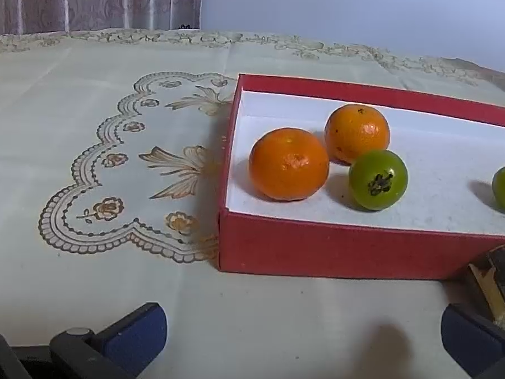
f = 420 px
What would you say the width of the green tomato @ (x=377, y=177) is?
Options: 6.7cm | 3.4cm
3.4cm
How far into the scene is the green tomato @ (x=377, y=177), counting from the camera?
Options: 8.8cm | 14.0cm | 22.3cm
22.3cm
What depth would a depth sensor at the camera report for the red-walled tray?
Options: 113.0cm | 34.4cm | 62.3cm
34.4cm
